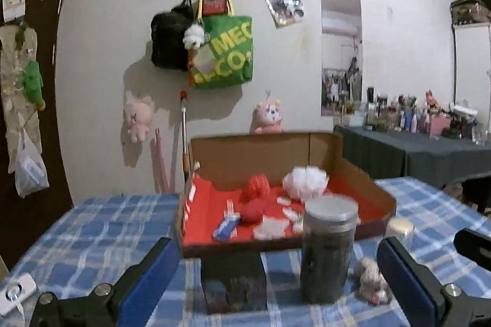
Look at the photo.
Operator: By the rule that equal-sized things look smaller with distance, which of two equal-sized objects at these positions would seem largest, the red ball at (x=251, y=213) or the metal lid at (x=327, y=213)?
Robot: the metal lid
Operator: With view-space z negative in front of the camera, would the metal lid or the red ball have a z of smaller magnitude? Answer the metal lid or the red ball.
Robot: the metal lid
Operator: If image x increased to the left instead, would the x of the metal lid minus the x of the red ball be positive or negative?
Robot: negative
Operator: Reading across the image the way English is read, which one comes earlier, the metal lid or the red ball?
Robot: the red ball
